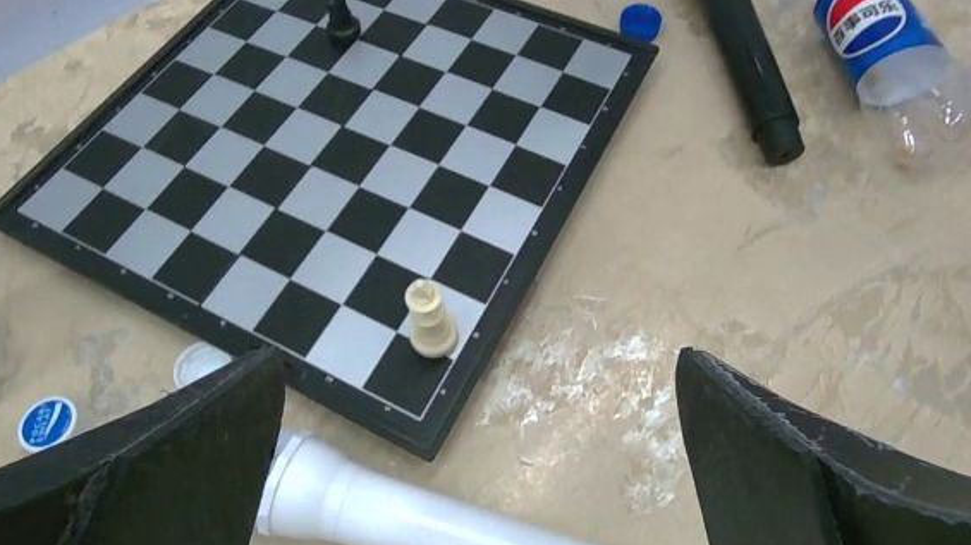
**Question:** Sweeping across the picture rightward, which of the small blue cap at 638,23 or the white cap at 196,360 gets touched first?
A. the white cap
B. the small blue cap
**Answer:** A

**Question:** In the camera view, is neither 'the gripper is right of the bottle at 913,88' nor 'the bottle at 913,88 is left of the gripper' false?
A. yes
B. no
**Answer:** B

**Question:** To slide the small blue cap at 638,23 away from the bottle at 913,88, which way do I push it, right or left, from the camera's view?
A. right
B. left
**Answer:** B

